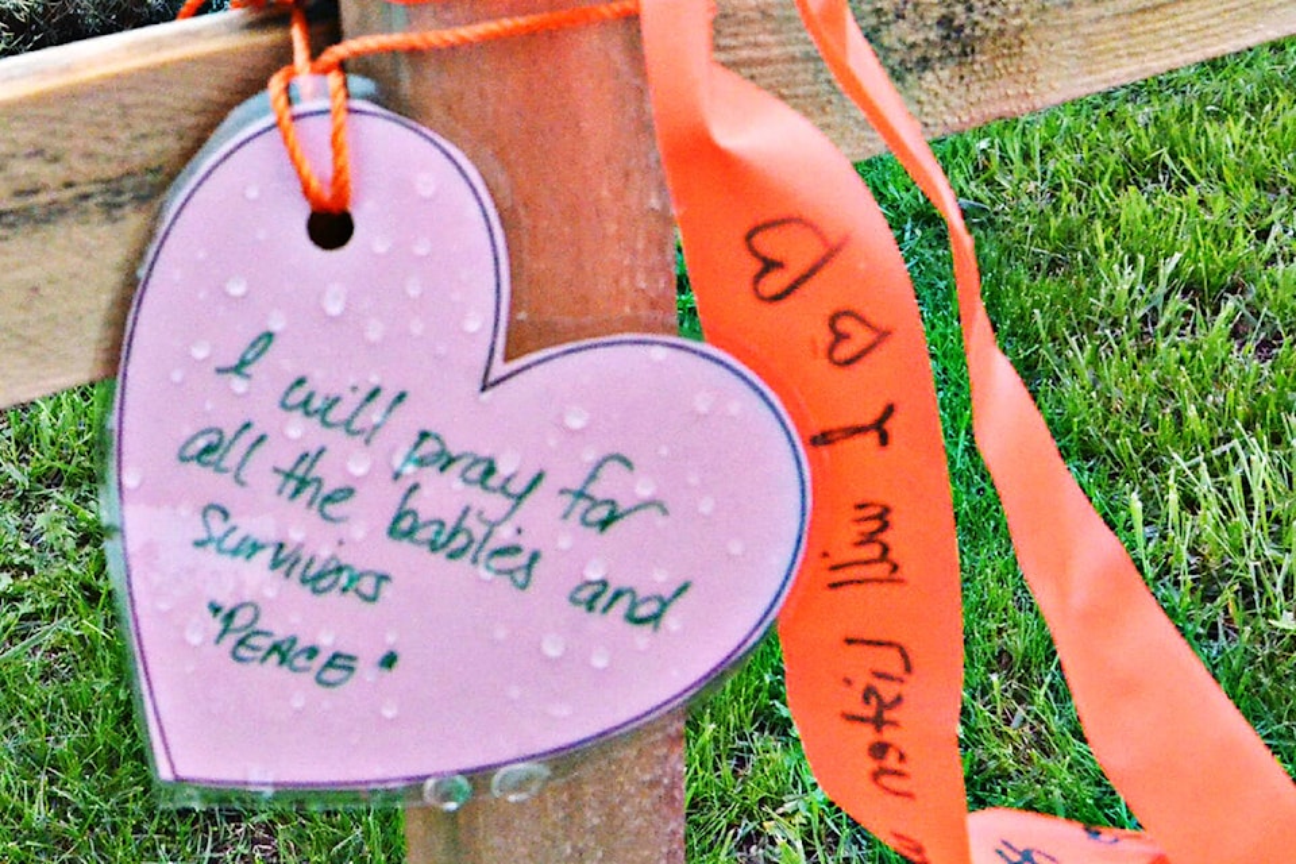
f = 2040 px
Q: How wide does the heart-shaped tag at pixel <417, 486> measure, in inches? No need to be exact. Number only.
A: 4
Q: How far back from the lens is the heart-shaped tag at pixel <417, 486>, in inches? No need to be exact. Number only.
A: 11
